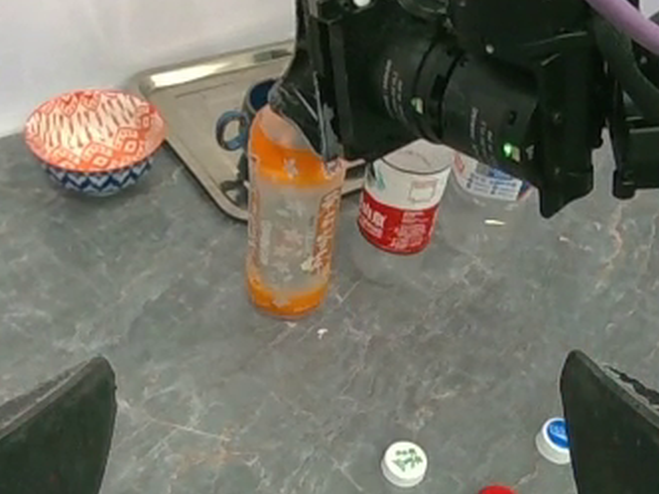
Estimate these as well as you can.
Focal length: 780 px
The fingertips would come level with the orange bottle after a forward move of 29.0 cm.
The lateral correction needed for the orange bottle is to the left.
